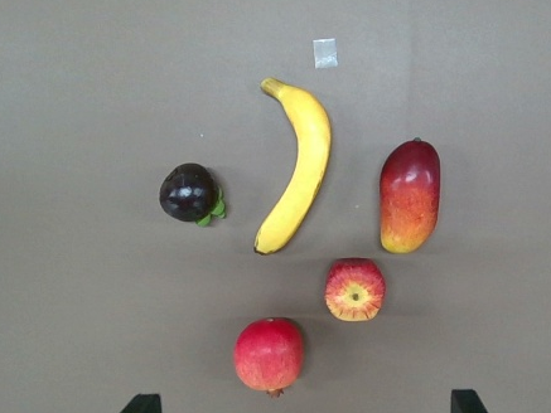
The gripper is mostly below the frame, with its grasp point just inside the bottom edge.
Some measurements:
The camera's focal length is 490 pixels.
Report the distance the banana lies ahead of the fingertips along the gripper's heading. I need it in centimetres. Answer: 35.7
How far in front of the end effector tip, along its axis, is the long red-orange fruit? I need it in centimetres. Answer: 33.4
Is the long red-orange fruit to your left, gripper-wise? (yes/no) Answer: No
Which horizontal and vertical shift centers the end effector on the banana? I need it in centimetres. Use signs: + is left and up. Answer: 2.5, 13.9
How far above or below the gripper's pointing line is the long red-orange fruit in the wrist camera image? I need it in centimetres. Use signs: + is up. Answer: 8.0
